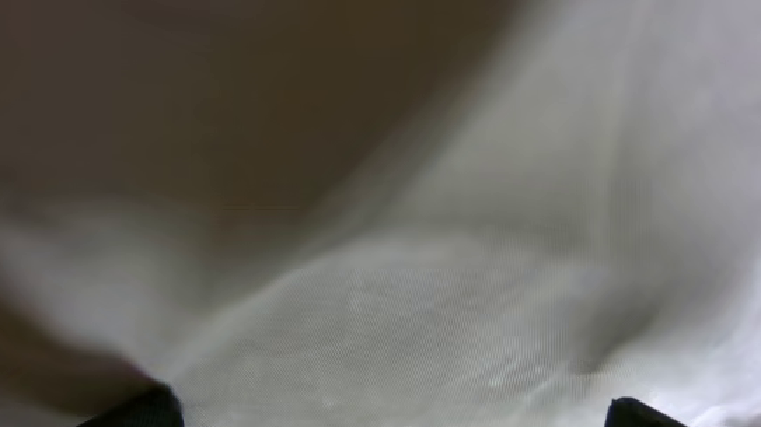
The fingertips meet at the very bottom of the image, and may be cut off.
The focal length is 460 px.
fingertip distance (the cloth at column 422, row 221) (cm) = 4
